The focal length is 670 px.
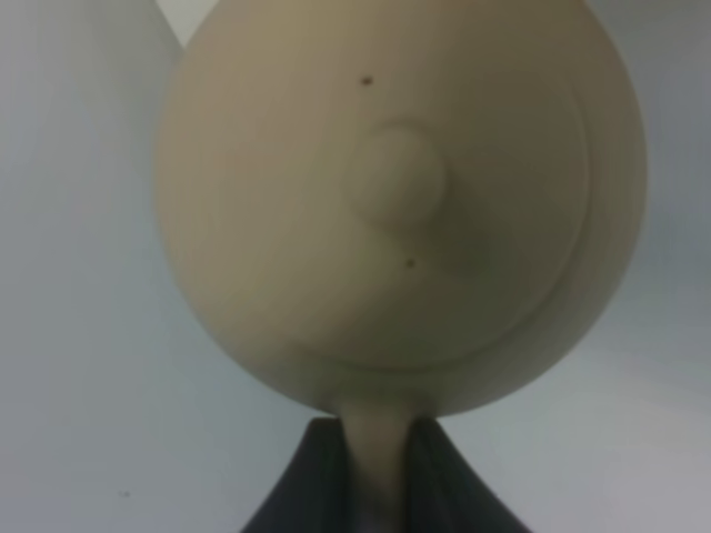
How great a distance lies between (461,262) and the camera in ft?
0.328

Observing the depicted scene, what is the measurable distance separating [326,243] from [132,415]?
0.658 feet

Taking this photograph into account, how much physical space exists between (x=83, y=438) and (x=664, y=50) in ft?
0.783

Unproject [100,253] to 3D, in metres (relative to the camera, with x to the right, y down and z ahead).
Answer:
(-0.095, -0.004, 0.255)

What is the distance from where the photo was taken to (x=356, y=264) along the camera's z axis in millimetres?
99

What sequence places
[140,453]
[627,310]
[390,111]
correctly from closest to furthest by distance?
[390,111]
[627,310]
[140,453]

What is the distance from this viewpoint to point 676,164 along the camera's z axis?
170 mm

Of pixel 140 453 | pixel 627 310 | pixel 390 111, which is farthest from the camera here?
pixel 140 453

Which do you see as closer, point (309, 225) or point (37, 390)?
point (309, 225)

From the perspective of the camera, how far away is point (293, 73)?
0.315 feet

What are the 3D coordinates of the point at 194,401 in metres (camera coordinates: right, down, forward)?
(-0.064, 0.055, 0.273)

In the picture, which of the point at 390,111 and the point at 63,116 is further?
the point at 63,116

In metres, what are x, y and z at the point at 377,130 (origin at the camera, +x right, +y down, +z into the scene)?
(0.003, -0.019, 0.095)

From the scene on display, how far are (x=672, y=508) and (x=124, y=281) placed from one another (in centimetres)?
20.5

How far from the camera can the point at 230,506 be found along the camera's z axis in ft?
0.936

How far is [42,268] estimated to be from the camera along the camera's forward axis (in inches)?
9.94

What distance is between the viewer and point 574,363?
0.704 feet

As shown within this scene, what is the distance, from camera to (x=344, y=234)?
9.8cm

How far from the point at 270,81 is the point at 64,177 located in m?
0.177

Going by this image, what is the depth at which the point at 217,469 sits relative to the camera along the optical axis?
0.282 m

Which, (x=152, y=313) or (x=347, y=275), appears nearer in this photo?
(x=347, y=275)

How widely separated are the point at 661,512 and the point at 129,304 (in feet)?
0.656

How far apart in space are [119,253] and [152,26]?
84 millimetres
